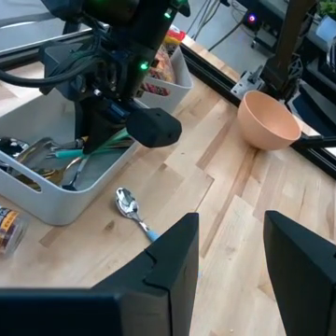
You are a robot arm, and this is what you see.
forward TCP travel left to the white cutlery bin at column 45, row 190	174 mm
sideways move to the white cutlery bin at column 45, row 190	left: 168 mm
